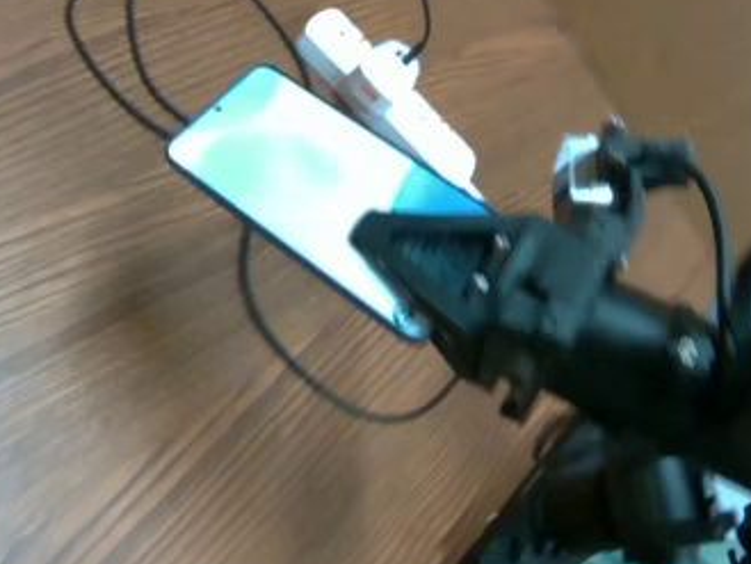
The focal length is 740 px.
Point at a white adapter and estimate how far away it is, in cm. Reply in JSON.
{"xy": [366, 71], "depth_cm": 64.0}
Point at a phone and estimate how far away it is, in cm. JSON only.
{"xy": [270, 151], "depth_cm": 35.6}
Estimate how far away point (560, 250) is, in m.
0.293
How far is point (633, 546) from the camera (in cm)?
48.6
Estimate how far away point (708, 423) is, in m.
0.274
